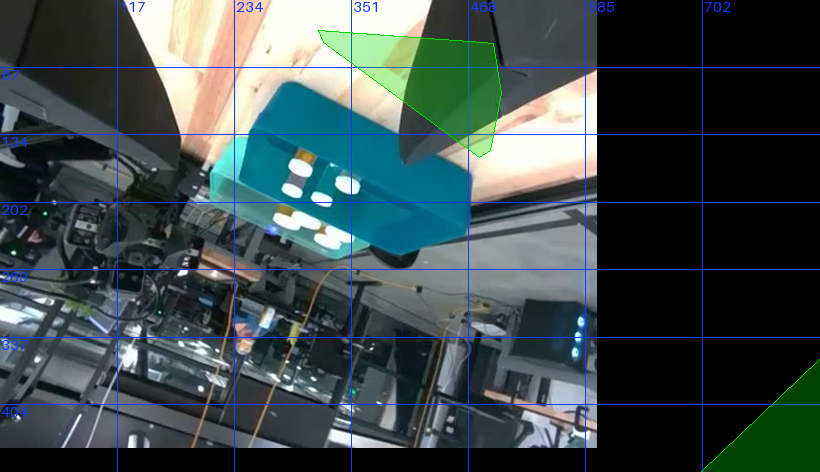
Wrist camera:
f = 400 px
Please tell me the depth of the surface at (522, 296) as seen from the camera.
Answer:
Approximately 328.0 cm.
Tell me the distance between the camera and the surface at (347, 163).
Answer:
Approximately 40.4 cm.
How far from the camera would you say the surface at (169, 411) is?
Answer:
Approximately 415.9 cm.
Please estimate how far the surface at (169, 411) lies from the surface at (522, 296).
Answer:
Approximately 354.8 cm.
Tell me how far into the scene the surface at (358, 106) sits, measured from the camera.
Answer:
Approximately 41.0 cm.
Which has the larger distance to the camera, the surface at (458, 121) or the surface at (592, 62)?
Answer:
The surface at (458, 121).
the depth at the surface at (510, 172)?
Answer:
Approximately 40.3 cm.
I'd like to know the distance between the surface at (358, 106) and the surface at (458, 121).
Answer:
Approximately 35.2 cm.
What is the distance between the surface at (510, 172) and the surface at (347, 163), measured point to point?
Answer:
Approximately 17.1 cm.
